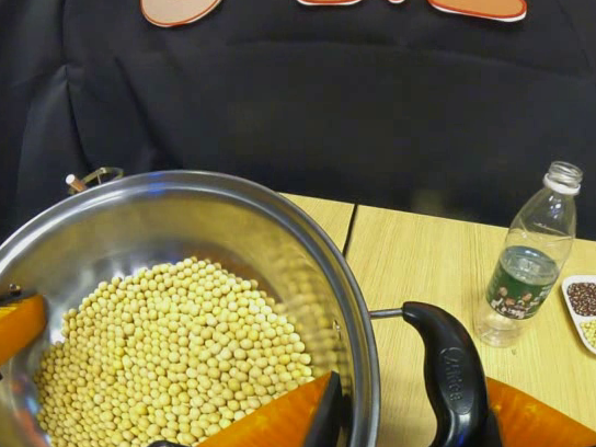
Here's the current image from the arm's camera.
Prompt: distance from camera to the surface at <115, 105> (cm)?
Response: 61.8 centimeters from the camera.

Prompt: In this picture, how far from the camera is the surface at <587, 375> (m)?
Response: It's 0.233 meters away.

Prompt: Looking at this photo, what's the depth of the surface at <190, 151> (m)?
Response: Depth: 0.678 meters.

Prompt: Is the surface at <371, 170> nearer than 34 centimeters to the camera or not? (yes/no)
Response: No.

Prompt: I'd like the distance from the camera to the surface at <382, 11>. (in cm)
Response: It's 43.8 centimeters away.

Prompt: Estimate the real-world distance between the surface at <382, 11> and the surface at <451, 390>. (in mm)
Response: The distance is about 558 millimeters.

